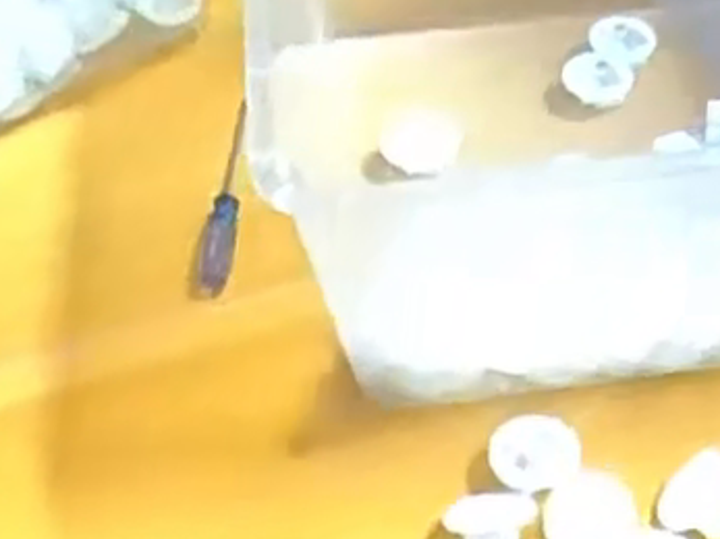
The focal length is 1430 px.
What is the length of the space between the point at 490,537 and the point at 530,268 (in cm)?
11.8

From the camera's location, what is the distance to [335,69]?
0.702 metres

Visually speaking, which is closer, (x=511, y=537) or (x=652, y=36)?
(x=511, y=537)

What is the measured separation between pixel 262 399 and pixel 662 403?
162 mm

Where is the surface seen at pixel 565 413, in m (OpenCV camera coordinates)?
(0.081, 0.057, 0.560)

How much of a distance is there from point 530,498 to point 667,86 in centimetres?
24.9

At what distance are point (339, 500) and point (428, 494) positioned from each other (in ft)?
0.114

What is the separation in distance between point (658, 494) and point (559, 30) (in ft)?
0.923

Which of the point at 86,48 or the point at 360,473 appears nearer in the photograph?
the point at 360,473

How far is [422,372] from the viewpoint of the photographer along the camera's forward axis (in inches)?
22.31

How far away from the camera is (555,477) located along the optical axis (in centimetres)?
53.3

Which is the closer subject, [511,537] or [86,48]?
[511,537]

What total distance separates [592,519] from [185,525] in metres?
0.154

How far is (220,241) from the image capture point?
63.2 cm

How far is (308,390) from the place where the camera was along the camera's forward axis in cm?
59.2

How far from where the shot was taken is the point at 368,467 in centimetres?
56.6

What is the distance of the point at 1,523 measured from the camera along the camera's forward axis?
0.551 m

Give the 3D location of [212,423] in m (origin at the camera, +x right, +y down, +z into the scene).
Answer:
(-0.058, 0.061, 0.584)

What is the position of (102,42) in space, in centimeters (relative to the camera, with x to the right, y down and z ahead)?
(-12.6, -11.3, 72.3)

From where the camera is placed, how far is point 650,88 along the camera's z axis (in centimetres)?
68.5

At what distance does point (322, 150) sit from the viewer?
673 millimetres
